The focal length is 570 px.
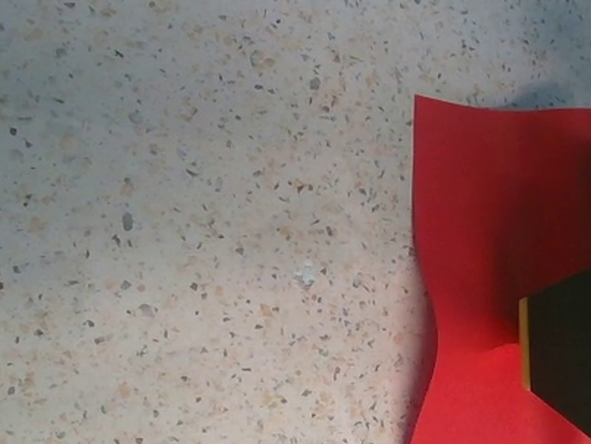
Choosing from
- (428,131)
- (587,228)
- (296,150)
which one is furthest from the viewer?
(587,228)

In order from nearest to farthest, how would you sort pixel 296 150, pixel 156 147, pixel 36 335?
pixel 36 335 → pixel 156 147 → pixel 296 150

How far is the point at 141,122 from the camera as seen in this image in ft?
0.62

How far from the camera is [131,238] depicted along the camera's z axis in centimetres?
18.2

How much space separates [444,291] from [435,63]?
0.307 feet

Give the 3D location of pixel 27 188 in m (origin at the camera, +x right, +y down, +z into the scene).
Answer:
(-0.080, -0.010, 0.172)

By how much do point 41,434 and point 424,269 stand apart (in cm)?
14.7

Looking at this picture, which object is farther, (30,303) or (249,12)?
(249,12)

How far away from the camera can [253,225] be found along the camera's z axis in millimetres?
199

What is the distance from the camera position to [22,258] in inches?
6.65

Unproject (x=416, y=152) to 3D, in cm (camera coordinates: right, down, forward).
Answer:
(4.9, -2.8, 23.1)

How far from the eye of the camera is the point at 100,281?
17.7 centimetres

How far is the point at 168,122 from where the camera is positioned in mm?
192

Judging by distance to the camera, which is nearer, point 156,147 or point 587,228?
point 156,147

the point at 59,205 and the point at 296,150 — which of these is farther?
the point at 296,150

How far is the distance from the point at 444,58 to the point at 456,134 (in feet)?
0.10

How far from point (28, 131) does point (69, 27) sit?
36 mm

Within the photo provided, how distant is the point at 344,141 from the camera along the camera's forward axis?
0.22 metres

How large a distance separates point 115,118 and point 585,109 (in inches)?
8.37

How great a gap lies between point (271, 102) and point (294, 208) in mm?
38

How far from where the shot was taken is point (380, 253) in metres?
0.22

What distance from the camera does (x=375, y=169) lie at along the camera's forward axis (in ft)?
0.73

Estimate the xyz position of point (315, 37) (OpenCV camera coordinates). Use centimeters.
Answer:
(0.7, -6.8, 21.8)
